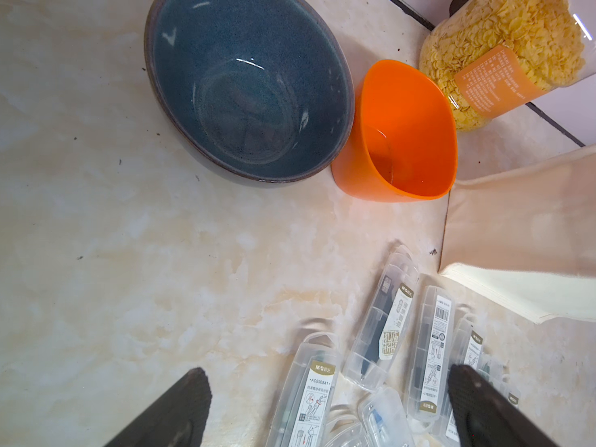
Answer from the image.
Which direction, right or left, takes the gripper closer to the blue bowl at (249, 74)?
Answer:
left
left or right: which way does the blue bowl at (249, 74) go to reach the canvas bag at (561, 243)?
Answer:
right
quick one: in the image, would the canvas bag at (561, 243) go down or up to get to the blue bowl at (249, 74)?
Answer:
up
